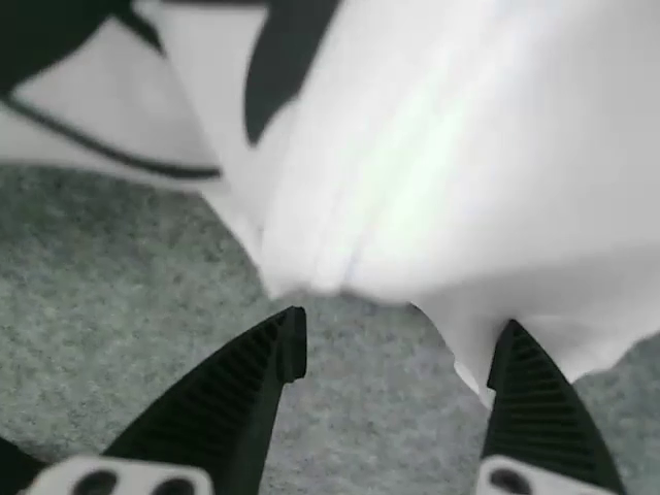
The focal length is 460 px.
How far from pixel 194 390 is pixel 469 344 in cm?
8.4

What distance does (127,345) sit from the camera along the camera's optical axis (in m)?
0.16

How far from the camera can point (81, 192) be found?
126 millimetres

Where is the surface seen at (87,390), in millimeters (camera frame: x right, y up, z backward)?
(-96, -54, -177)

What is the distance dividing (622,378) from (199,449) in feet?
0.44

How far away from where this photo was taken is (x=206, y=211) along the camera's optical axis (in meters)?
0.13

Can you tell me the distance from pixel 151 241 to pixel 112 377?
0.225 ft

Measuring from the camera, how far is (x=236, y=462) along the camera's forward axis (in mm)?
82

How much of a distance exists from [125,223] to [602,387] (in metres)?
0.16

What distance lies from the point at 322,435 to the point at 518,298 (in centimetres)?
9.8

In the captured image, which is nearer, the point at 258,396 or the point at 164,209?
the point at 258,396

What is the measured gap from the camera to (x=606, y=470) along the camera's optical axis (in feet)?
0.24

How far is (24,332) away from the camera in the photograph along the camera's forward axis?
0.523 feet

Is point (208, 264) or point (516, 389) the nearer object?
point (516, 389)

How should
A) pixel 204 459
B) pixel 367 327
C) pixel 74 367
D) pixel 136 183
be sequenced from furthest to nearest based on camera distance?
pixel 74 367 → pixel 367 327 → pixel 136 183 → pixel 204 459

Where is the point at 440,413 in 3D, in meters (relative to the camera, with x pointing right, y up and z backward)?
(0.037, -0.060, -0.169)

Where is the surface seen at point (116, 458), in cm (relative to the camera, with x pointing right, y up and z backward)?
(-3.7, -3.5, -7.7)

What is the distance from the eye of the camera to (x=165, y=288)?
143mm

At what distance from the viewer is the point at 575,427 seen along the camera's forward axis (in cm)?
8.4

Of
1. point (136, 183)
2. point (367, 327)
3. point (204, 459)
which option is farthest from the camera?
point (367, 327)

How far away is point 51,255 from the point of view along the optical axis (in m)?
0.14

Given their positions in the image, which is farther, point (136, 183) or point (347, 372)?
point (347, 372)
